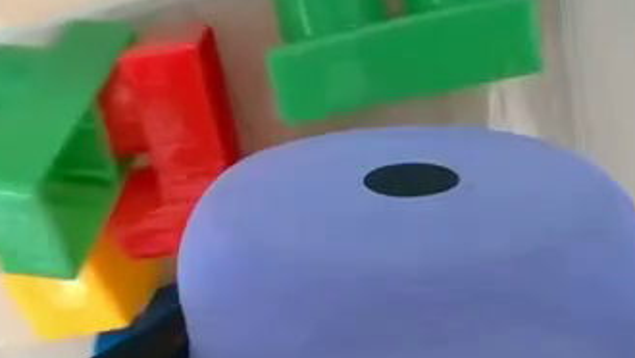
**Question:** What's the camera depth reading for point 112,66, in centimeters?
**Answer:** 15.7 cm.

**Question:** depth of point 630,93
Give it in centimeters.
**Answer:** 18.2 cm.

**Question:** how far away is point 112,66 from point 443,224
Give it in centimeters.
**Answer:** 10.4 cm.

